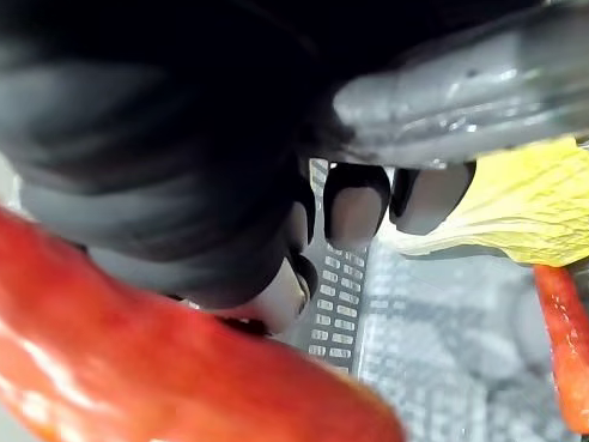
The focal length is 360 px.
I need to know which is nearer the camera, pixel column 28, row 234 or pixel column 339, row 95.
pixel column 339, row 95
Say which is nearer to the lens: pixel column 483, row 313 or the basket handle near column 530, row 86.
basket handle near column 530, row 86
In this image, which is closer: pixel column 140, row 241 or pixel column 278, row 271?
pixel column 140, row 241
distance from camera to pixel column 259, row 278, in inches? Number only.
3.2
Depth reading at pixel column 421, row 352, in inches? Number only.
12.3
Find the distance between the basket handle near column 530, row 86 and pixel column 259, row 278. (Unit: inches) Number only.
2.4
